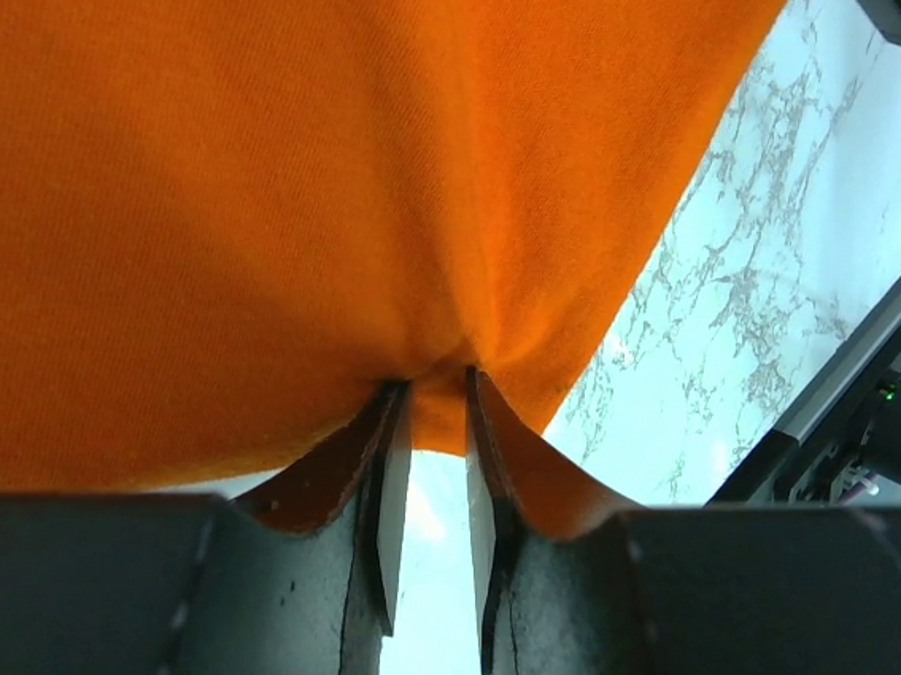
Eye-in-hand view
Prompt: Horizontal alignment with the orange cloth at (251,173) requires moving which way, left or right?
Response: left

Prompt: How much reach is still needed along the approach axis to get level with the orange cloth in cm? Digits only.
Response: 0.9

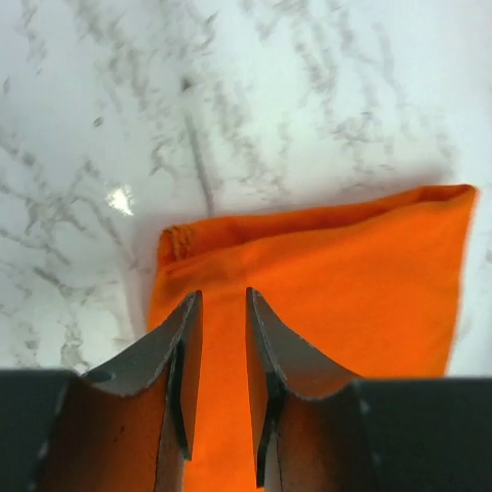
Prompt: Horizontal alignment with the orange cloth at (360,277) requires moving which way, left or right?
Response: right

Prompt: How much reach is still needed along the approach axis to get level with the orange cloth in cm? Digits only.
Response: 4.2

